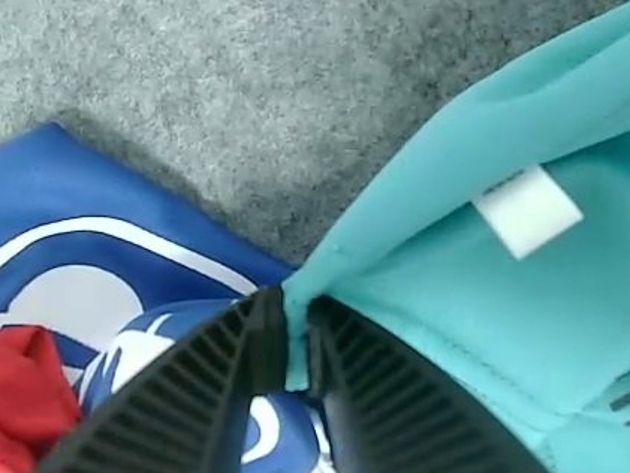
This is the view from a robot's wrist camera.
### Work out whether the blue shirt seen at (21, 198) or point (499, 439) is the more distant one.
The blue shirt seen at (21, 198) is farther.

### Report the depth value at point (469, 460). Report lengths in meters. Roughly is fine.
I'd estimate 0.09 meters.

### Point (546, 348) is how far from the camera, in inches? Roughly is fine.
6 inches.

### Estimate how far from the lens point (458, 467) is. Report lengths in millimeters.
The camera is 86 millimeters from point (458, 467).

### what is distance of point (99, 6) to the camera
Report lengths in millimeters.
Close to 216 millimeters.

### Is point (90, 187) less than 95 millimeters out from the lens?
no

